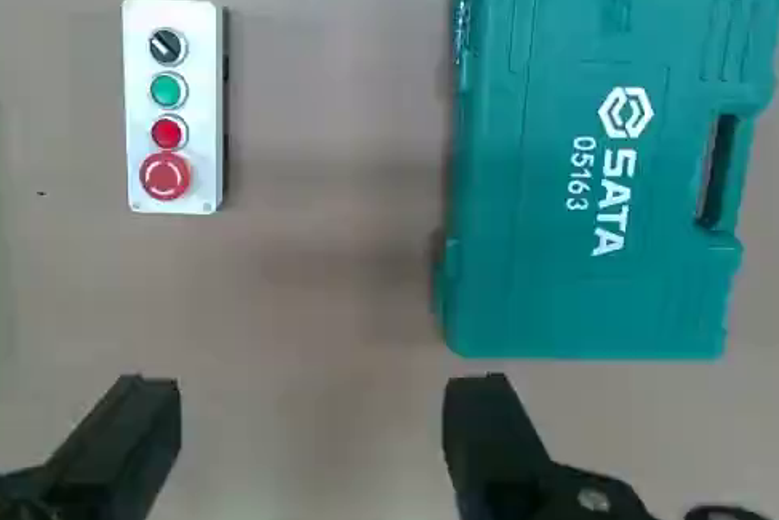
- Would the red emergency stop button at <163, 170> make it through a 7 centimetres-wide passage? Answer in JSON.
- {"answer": true}
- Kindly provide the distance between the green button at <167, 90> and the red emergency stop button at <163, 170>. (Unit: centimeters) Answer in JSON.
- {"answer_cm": 6.2}
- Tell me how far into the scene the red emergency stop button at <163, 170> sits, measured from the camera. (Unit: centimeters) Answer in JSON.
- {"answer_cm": 48.5}
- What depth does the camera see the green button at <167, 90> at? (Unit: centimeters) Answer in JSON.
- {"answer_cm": 47.9}
